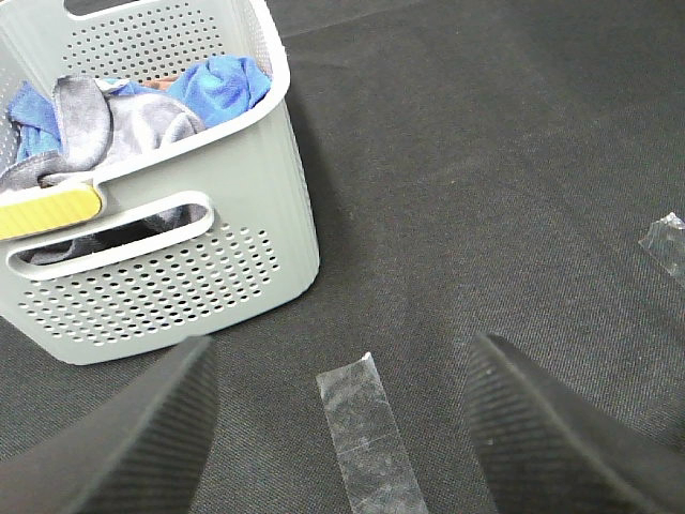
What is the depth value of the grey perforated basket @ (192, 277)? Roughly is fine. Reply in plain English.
Along the camera's viewing axis, the grey perforated basket @ (192, 277) is 370 mm out.
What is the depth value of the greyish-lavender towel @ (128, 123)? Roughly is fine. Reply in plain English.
Along the camera's viewing axis, the greyish-lavender towel @ (128, 123) is 492 mm out.
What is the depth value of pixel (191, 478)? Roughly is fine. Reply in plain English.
Along the camera's viewing axis, pixel (191, 478) is 104 mm out.
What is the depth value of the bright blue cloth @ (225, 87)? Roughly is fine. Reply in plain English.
Along the camera's viewing axis, the bright blue cloth @ (225, 87) is 509 mm out.
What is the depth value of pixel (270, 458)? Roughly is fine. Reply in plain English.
Along the camera's viewing axis, pixel (270, 458) is 363 mm out.
